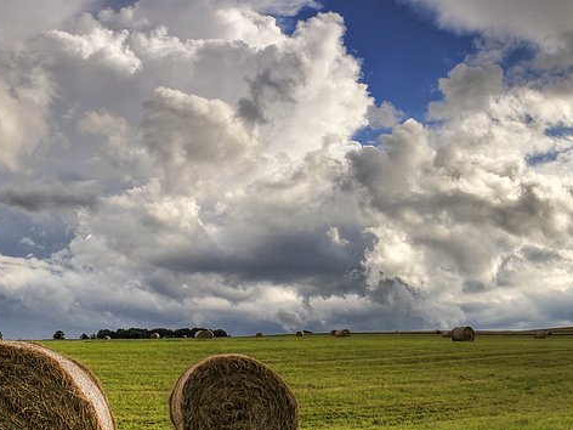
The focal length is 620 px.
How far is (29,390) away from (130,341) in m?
47.8

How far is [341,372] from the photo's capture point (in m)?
28.0

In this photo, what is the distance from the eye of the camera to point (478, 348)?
42.2 meters

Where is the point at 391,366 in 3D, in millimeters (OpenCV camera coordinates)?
(5128, 7552, 30757)

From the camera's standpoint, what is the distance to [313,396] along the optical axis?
2054cm

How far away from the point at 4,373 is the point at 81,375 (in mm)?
1177

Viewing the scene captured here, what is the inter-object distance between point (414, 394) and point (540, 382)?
822cm

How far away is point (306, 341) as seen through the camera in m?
50.8

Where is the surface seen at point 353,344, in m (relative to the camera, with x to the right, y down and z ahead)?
(4.85, 9.58, 45.42)

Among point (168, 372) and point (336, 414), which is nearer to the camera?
point (336, 414)

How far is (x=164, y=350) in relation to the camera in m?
37.4

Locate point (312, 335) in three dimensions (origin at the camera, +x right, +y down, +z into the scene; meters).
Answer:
(2.63, 12.86, 64.87)

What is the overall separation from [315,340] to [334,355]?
17601 mm

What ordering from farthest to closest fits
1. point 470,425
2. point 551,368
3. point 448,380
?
1. point 551,368
2. point 448,380
3. point 470,425

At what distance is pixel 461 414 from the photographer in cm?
1829

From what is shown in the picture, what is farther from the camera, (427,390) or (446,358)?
(446,358)

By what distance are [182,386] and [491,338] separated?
174 ft

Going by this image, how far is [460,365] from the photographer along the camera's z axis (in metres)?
31.8

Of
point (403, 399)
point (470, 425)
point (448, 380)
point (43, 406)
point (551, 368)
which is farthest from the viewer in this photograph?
point (551, 368)

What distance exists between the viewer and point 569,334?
7648 centimetres

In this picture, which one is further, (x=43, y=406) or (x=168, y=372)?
(x=168, y=372)

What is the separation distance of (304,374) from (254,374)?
14.6 metres

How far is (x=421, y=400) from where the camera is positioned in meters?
20.5
